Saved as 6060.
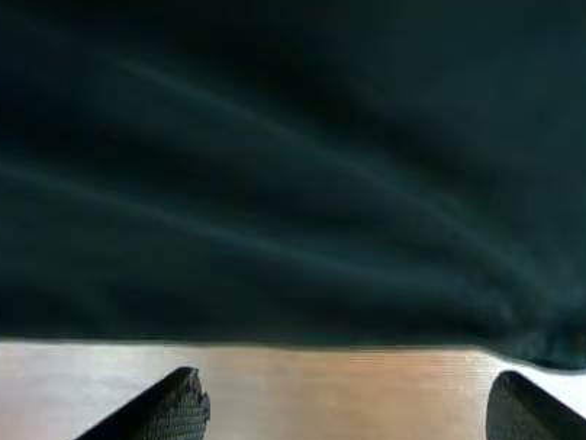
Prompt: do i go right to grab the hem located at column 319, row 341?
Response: No.

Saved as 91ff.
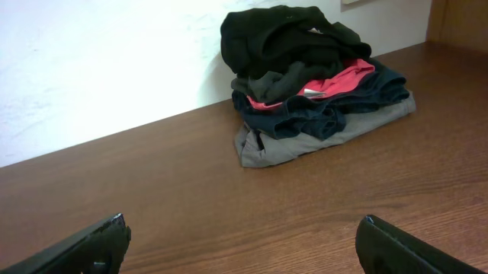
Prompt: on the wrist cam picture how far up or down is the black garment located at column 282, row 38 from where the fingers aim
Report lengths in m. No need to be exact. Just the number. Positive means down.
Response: -0.05

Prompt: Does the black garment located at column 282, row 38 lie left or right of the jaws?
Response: right

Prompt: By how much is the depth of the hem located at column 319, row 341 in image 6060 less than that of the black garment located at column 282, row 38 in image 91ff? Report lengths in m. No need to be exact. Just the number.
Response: 0.18

